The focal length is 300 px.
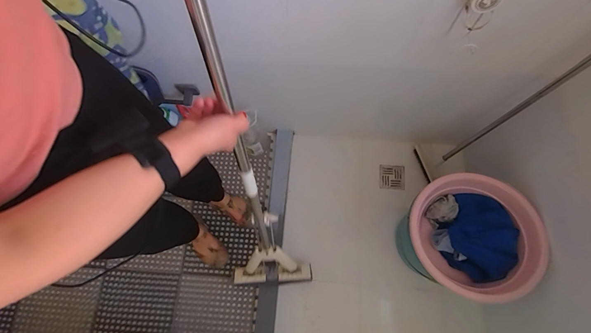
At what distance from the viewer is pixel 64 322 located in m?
1.096

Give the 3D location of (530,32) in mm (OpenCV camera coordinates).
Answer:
(578, -329, 727)

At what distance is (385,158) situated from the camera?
128.9 cm

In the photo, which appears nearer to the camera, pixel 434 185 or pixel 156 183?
pixel 156 183

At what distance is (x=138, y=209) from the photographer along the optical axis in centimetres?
30.3

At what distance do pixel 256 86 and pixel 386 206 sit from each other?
725mm

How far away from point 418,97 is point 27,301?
1695 mm

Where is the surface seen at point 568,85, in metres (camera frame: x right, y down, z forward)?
(0.711, -0.211, 0.770)

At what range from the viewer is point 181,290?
1.116 metres

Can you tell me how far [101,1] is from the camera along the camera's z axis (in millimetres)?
649

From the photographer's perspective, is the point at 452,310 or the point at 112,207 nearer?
the point at 112,207

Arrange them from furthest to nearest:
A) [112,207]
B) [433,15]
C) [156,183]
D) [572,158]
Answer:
[572,158], [433,15], [156,183], [112,207]

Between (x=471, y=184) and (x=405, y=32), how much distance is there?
0.516 m

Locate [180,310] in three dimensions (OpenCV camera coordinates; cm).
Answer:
(-42.5, 53.1, 109.4)

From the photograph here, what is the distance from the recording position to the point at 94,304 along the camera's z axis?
1107mm

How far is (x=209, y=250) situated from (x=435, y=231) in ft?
2.576

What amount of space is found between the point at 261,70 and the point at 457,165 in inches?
33.83

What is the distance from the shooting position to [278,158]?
4.168 feet

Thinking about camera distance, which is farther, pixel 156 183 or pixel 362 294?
pixel 362 294

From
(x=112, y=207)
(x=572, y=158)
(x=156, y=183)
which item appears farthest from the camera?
(x=572, y=158)

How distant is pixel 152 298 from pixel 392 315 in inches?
35.37

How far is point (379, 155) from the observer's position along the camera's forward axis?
1.292 metres

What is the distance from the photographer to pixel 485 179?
89.7 cm
